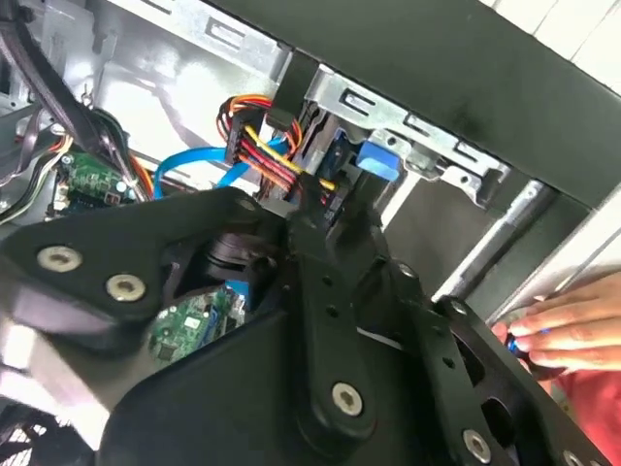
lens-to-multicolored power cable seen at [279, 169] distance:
6.2 inches
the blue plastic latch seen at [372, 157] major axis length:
0.7 inches
